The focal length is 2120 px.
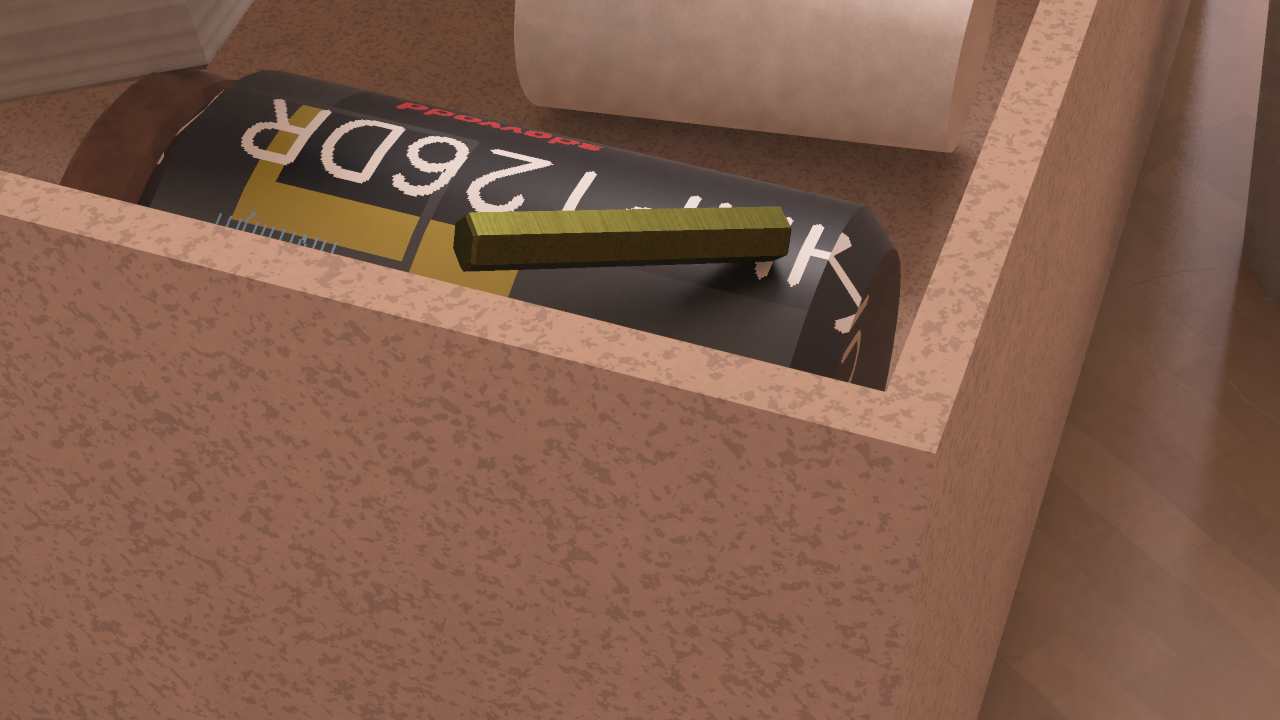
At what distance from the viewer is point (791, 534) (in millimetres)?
191

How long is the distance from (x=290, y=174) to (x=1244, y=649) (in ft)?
0.625

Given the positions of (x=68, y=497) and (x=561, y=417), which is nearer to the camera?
(x=561, y=417)

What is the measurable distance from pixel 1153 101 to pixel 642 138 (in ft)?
0.375

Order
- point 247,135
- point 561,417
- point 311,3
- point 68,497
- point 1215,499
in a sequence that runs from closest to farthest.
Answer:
point 561,417
point 68,497
point 247,135
point 1215,499
point 311,3

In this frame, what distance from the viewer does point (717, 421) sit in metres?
0.185

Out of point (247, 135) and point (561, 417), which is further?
point (247, 135)

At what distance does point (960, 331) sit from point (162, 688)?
0.108 meters

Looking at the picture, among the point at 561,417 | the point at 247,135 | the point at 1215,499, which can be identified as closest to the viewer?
the point at 561,417

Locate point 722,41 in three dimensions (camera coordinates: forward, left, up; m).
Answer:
(0.446, -0.017, 0.067)

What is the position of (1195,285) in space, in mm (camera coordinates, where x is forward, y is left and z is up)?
(459, -121, 16)

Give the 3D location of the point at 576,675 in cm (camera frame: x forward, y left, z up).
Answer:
(21.6, 0.6, -3.2)

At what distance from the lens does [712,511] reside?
7.59 inches

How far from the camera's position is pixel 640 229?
31.3 cm

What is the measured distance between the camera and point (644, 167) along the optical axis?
0.351m

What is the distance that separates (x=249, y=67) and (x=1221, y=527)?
9.81 inches

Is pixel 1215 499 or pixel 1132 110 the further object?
pixel 1215 499

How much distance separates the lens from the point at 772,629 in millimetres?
201

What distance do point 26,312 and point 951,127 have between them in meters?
0.279

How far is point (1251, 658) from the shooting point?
38.3cm

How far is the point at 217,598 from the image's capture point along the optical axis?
0.229 meters

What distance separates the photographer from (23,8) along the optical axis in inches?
14.57
